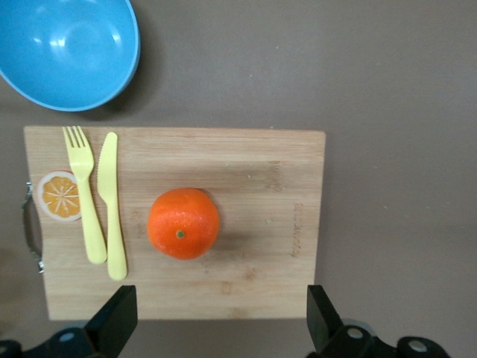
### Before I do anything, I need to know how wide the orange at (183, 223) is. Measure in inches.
2.9 in

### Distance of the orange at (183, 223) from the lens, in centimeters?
27.9 cm

